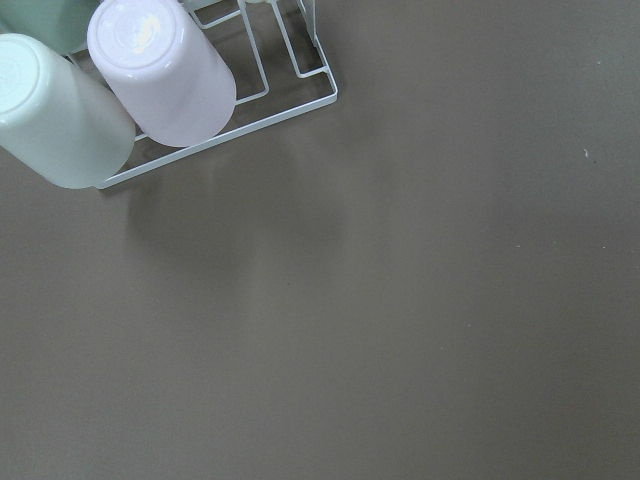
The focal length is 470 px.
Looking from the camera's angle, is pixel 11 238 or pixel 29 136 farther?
pixel 11 238

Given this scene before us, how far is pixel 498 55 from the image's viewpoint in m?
0.423

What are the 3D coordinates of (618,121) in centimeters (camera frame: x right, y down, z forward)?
(26.7, -10.9, 41.5)

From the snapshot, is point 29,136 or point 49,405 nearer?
point 29,136

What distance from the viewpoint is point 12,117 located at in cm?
24.9

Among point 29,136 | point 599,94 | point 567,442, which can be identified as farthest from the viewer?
point 599,94

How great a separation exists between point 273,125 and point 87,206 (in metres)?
0.178

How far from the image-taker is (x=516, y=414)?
385mm

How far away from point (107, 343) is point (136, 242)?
8.8 cm

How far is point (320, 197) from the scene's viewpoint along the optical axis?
40.8 cm

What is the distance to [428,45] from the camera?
425mm

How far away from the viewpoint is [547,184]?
0.408m

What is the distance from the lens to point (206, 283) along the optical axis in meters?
0.399

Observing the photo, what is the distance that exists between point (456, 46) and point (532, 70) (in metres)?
0.072

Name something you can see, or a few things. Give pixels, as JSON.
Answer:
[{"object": "wire rack", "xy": [285, 115]}]

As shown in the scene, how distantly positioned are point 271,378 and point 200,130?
0.207 metres

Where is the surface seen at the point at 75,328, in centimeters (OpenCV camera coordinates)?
(-20.8, 7.3, 39.5)

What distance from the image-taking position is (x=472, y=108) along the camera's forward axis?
41.7 centimetres
